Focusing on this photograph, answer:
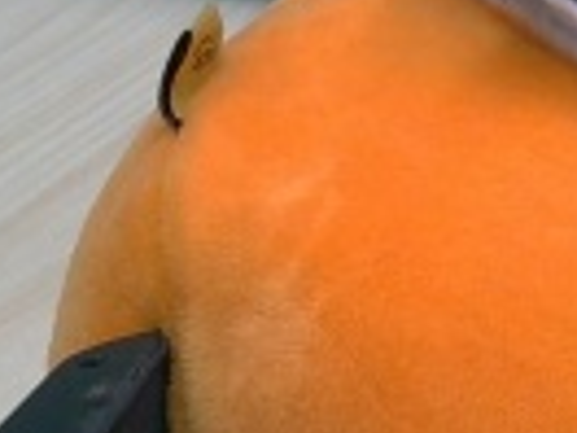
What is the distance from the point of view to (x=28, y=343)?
0.218m

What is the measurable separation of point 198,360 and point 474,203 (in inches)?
1.14

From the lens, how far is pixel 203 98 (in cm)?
10.0

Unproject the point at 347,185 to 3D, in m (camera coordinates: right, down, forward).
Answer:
(0.006, -0.003, 0.087)

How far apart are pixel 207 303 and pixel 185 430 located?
0.012m

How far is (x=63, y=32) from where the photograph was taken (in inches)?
12.77

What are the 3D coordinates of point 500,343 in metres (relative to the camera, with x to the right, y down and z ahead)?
(0.018, 0.011, 0.079)

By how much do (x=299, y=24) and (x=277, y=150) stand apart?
0.017 metres

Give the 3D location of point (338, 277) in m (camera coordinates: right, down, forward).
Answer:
(0.005, 0.006, 0.084)

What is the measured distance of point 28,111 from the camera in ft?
0.953

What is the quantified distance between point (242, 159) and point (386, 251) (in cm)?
1.7

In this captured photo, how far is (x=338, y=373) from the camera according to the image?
81 mm

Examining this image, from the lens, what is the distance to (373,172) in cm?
8.7

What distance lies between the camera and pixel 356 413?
80mm

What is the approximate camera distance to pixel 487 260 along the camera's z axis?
0.082 m

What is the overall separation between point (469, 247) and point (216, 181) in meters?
0.025

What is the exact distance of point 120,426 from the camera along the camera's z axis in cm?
7.8

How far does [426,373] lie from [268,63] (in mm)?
36
